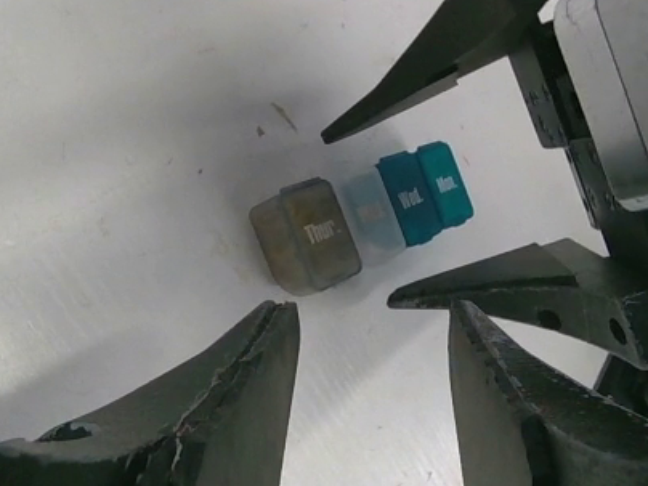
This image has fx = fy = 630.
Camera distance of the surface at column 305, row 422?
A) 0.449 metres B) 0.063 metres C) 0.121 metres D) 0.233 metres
D)
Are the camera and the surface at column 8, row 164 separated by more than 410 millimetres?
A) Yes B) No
B)
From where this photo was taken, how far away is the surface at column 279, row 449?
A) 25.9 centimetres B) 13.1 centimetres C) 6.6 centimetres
B)
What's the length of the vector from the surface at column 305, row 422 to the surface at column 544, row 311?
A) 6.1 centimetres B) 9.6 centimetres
B)
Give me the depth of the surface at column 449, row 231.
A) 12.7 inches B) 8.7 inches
A)
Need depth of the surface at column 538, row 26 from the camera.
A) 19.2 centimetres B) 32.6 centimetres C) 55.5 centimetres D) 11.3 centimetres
A)
